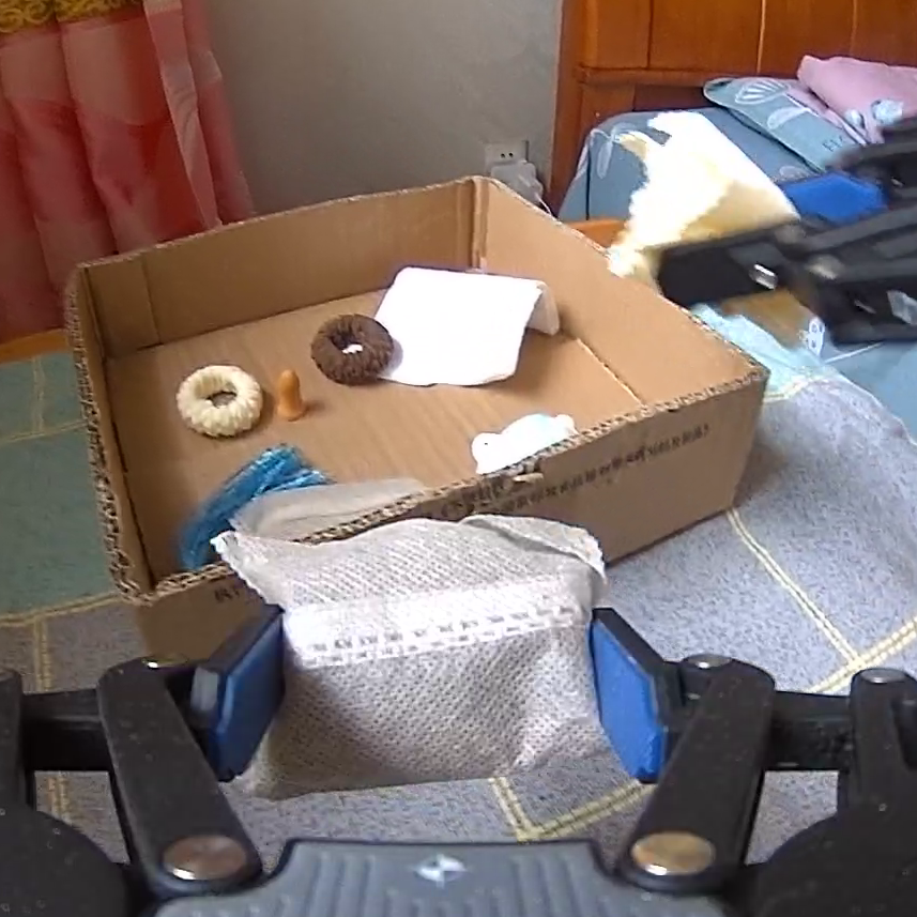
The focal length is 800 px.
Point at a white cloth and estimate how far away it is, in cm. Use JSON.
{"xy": [439, 654], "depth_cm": 13.8}
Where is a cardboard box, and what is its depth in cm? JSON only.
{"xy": [653, 461], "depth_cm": 29.5}
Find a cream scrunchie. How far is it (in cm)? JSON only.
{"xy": [243, 408], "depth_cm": 36.9}
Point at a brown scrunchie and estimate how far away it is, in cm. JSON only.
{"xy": [344, 331], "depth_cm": 42.0}
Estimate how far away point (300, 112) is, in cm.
122.1
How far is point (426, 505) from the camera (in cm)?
24.8
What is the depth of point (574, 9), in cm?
115.7
